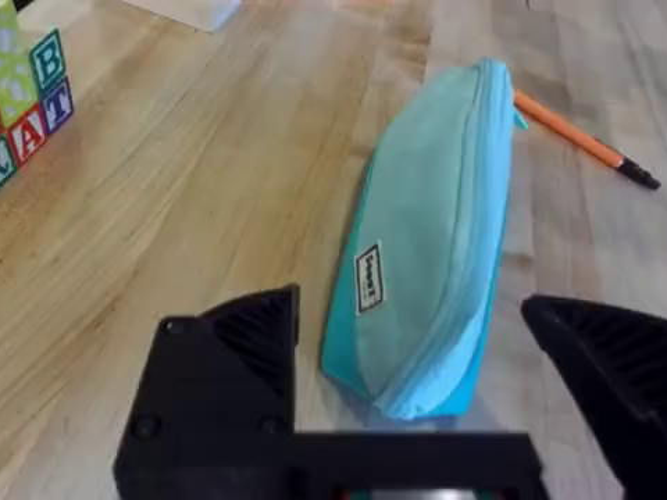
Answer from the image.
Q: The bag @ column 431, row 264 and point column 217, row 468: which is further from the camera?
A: That's the bag @ column 431, row 264.
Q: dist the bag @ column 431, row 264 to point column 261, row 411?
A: Around 12.2 centimetres.
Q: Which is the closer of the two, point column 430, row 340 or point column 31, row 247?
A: The nearer one is point column 430, row 340.
